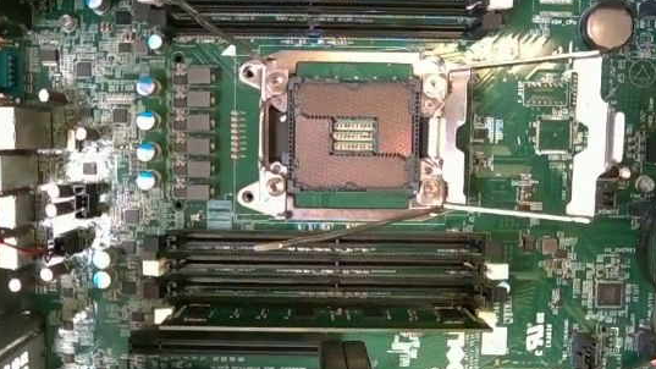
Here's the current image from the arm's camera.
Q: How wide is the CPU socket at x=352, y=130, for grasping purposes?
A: about 8.6 centimetres
